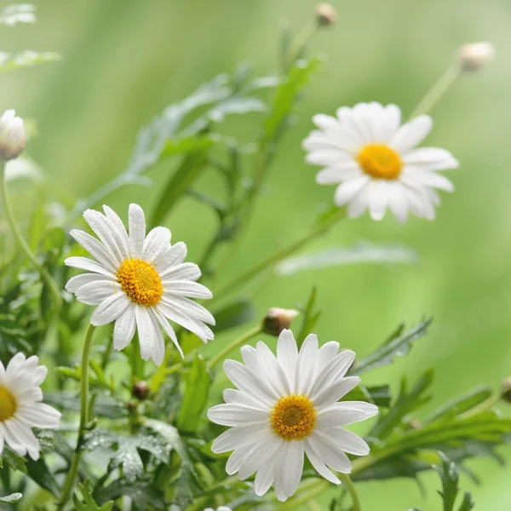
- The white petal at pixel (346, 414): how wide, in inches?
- 0.2 inches
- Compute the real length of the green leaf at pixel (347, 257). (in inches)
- 2.1 inches
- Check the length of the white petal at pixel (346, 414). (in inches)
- 0.6 inches
